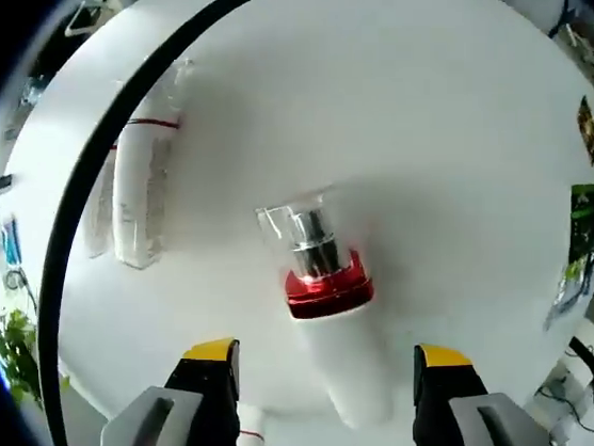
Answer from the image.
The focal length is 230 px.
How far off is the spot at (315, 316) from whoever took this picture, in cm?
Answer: 8.2 centimeters
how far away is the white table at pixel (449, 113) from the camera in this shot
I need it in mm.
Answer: 90 millimeters
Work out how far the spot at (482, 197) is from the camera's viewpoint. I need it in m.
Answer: 0.097 meters
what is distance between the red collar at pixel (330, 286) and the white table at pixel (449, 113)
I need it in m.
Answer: 0.109 meters
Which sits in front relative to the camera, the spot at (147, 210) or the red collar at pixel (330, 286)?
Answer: The red collar at pixel (330, 286)
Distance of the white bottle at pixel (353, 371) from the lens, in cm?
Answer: 8.8 centimeters
